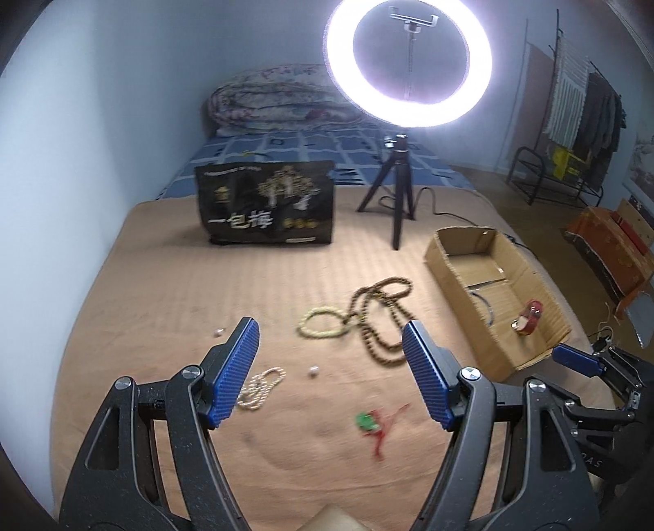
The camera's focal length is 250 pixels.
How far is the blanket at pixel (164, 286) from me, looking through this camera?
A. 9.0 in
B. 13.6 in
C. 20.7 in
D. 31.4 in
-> B
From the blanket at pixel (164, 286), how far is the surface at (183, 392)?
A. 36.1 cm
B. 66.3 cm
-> A
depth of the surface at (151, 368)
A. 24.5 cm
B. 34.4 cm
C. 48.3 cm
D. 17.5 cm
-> A
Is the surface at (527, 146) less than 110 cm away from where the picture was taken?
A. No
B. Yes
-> A
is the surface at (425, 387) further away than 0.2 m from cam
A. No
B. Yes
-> A
